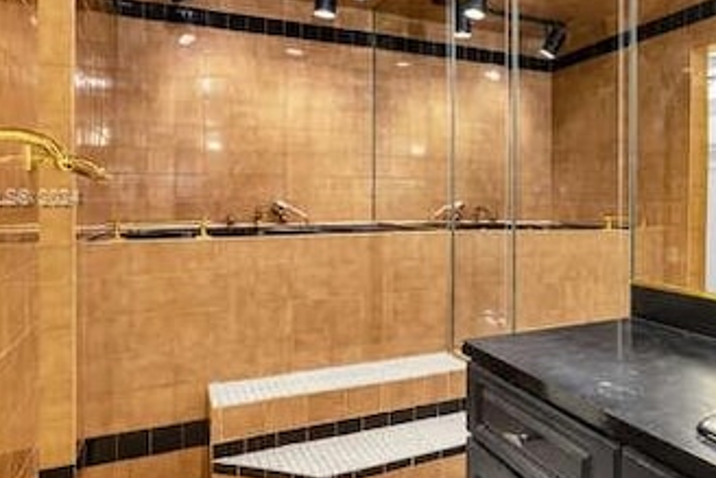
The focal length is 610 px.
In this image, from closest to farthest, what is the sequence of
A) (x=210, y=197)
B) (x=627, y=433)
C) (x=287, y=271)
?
1. (x=627, y=433)
2. (x=287, y=271)
3. (x=210, y=197)

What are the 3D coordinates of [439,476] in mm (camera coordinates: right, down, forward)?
(363, 991, 2621)

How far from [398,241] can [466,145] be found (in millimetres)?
1035

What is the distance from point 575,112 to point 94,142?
267 cm

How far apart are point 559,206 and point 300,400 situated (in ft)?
6.51

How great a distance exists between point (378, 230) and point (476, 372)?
1794 mm

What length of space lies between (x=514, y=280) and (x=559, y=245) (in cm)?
34

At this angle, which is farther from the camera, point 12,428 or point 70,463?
point 70,463

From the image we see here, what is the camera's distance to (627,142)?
2182mm

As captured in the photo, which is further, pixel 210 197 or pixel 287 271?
pixel 210 197

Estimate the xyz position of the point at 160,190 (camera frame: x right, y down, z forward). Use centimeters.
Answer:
(-102, -27, 364)

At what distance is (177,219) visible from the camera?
145 inches

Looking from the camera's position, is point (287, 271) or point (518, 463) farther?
point (287, 271)

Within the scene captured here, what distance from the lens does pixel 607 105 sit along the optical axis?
3.37 meters

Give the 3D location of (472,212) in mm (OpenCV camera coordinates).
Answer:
(719, -162, 3711)

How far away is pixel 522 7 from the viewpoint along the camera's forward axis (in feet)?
11.2

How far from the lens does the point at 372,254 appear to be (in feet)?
10.6

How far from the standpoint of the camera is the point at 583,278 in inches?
126

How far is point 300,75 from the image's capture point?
380 centimetres

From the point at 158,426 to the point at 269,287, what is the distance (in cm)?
73

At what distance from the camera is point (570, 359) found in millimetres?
1335

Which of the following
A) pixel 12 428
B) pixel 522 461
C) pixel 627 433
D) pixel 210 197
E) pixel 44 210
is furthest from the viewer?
pixel 210 197

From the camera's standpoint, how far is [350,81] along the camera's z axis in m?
3.90
